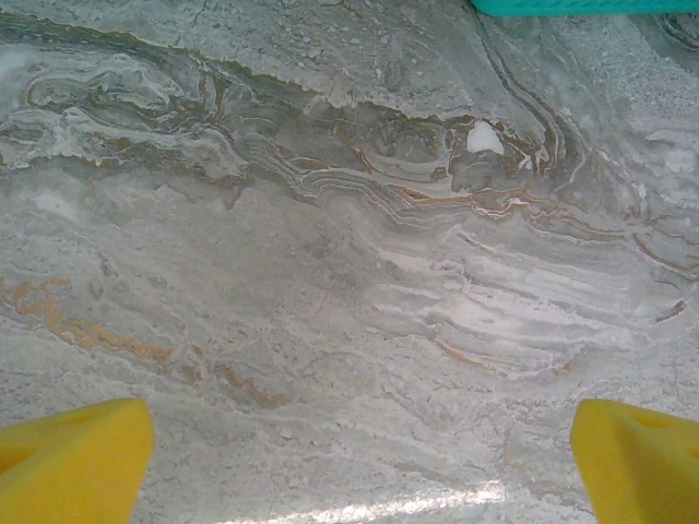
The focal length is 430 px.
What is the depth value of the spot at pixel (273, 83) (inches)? 7.9
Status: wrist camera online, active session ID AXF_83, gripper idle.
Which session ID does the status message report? AXF_83
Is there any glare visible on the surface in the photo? Yes, near the bottom edge
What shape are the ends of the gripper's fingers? They are angular wedges with blunt tips.
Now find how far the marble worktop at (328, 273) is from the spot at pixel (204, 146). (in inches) 3.1
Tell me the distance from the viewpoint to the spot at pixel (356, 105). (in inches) 8.2
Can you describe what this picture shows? A grey, marble-patterned surface with white and brown veins is seen from above, with two yellow gripper fingers in the lower corners and part of a teal object at the top right.
